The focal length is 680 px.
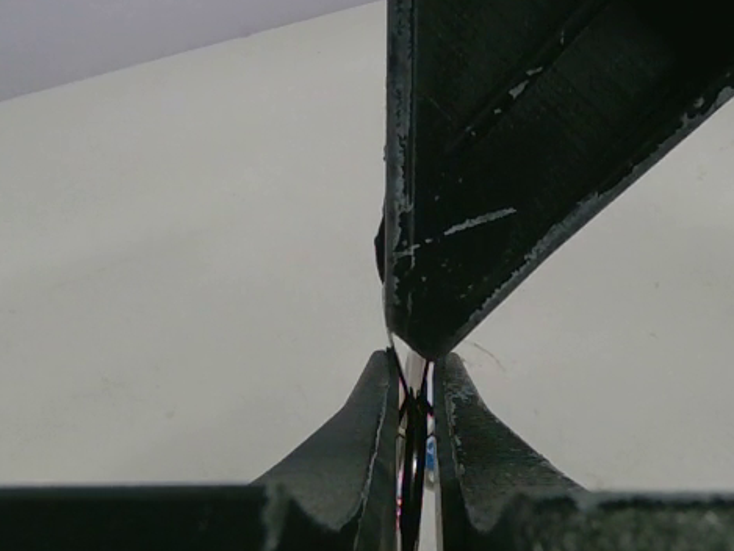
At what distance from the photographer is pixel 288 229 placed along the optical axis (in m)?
0.538

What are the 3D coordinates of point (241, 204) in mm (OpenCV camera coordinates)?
(-99, -57, 557)

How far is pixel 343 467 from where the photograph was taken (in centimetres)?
8.3

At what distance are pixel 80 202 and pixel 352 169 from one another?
0.218m

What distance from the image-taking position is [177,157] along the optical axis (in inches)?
23.62

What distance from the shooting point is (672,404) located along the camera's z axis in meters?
0.424

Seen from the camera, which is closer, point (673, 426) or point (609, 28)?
point (609, 28)

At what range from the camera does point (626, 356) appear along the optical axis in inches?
17.78

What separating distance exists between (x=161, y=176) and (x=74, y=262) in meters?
0.109

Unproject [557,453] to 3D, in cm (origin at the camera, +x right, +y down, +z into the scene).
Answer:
(11.6, 10.7, 40.0)

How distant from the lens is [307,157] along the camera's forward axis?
60.4cm

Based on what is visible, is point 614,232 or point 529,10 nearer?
point 529,10

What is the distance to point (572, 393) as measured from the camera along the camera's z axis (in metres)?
0.430

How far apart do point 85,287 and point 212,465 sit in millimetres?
176

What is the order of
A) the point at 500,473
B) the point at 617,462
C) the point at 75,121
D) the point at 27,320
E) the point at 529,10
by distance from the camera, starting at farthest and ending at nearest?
the point at 75,121 > the point at 27,320 > the point at 617,462 > the point at 529,10 > the point at 500,473

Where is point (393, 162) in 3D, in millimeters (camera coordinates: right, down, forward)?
(5, -19, 114)

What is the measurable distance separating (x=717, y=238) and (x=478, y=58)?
510 mm

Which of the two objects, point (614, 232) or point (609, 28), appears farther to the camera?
point (614, 232)

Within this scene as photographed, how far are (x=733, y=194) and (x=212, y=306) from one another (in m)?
0.454

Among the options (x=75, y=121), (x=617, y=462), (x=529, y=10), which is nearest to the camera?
(x=529, y=10)

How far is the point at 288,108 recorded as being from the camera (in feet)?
2.154

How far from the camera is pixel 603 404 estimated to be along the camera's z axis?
0.424m
